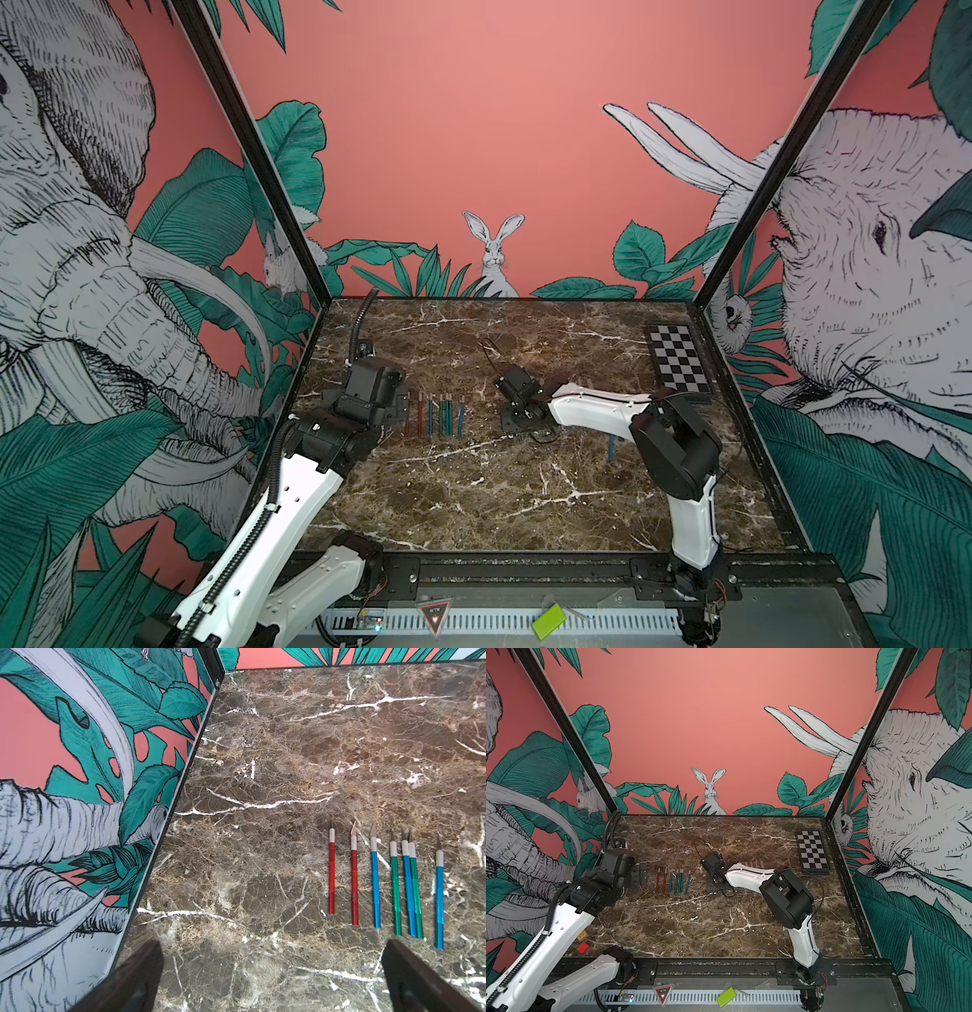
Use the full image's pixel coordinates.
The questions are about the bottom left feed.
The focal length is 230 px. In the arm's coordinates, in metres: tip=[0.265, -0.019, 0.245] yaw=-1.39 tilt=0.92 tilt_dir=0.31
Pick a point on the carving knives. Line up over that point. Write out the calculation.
Carving knives: pixel (376, 889)
Where the gripper would land: (300, 941)
Error right in the picture ~ 0.104 m
Error up in the picture ~ 0.058 m
Picture right, in the arm's axes = (cos(yaw), sin(yaw)) = (cos(-1.39), sin(-1.39)) = (0.180, -0.984)
Picture up, in the arm's axes = (-sin(yaw), cos(yaw)) = (0.984, 0.180)
Move = error right * picture right + error up * picture up = 0.104 * (0.180, -0.984) + 0.058 * (0.984, 0.180) = (0.076, -0.092) m
Target = tip + move = (0.265, -0.019) + (0.076, -0.092) = (0.341, -0.111) m
Distance to move = sqrt(0.076**2 + (-0.092)**2) = 0.119 m
Lined up to begin with (within 0.02 m)? 0.119 >= 0.02, so no
